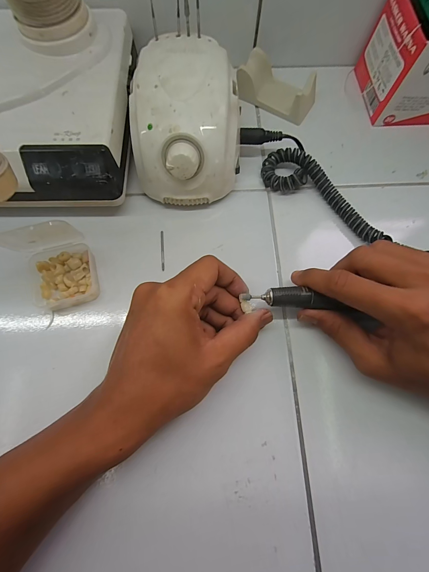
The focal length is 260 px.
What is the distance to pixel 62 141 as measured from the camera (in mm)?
222

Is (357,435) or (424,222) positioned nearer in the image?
(357,435)

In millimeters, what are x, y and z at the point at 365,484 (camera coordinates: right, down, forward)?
(120, 158, 208)

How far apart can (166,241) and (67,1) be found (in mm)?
213

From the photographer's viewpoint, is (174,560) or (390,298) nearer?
(390,298)

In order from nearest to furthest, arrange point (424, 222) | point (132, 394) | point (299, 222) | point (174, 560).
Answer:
point (132, 394), point (174, 560), point (299, 222), point (424, 222)

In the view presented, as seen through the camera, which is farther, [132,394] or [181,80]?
[181,80]

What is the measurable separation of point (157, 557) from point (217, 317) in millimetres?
188

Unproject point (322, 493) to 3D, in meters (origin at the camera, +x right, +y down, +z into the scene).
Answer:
(0.085, 0.163, 0.206)

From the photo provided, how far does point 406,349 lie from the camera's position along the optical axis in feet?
0.586

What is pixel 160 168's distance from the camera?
0.794ft

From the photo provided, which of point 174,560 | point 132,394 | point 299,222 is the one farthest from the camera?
point 299,222

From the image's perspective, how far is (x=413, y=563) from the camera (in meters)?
0.198

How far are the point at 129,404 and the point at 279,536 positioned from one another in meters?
0.156

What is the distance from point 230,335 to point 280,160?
20.4cm

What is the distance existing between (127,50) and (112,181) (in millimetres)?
159

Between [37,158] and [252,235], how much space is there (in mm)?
205

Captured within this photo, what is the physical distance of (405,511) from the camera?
0.676 feet

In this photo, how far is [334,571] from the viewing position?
0.629 feet

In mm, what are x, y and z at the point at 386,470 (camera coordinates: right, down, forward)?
(139, 148, 211)

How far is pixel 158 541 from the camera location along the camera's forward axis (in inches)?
7.96

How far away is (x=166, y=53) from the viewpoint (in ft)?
0.771

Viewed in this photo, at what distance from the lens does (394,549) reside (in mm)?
199
